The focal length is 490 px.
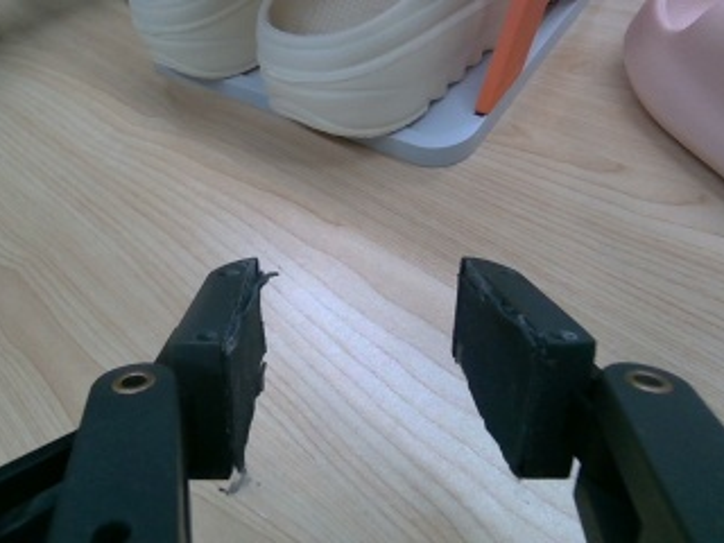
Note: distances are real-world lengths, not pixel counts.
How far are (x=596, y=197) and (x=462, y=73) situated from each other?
9.0 cm

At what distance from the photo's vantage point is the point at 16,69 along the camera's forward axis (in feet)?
1.17

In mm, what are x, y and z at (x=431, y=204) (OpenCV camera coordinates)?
(31, -31, 230)

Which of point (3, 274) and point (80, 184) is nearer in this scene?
point (3, 274)

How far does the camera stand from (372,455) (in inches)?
6.76

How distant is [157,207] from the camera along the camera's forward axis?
0.25 metres

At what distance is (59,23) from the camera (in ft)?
1.27

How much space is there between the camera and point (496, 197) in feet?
0.74

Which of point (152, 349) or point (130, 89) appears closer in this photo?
point (152, 349)

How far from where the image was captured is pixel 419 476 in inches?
6.55

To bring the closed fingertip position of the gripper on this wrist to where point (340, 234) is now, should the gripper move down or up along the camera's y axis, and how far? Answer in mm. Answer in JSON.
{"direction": "up", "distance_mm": 26}

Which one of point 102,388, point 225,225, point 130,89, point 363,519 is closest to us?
point 102,388

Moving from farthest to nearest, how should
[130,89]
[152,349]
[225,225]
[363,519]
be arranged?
1. [130,89]
2. [225,225]
3. [152,349]
4. [363,519]

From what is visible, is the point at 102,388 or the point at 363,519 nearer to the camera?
the point at 102,388

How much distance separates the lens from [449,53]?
23.2 centimetres

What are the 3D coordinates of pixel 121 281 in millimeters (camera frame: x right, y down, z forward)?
(-117, 5, 228)

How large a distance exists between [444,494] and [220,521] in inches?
3.02

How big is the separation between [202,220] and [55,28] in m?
0.28

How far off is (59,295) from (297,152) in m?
0.14

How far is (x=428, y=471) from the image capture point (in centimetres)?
16.7

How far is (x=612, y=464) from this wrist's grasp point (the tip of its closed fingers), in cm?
5.8

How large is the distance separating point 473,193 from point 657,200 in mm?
74

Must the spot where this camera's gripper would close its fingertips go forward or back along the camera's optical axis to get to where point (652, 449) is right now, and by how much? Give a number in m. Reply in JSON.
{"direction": "back", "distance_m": 0.053}

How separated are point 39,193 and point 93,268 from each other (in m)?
0.08

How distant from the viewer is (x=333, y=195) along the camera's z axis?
0.790 ft

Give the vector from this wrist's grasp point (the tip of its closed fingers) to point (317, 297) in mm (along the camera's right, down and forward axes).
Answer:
(-18, 3, 97)

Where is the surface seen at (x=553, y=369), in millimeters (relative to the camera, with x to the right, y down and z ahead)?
(28, 15, 76)
